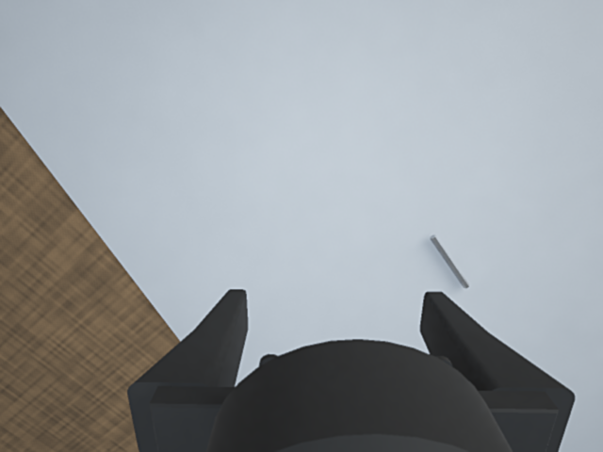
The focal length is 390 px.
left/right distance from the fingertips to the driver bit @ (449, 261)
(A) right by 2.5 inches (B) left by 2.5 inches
A
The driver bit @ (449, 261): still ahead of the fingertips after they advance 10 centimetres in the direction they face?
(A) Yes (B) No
B
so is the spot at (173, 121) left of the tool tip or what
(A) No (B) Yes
B
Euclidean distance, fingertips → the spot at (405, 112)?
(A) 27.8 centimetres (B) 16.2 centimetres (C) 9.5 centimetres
C
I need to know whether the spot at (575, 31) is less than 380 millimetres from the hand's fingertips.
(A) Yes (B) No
A
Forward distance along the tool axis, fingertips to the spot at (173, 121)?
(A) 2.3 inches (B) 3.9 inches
A
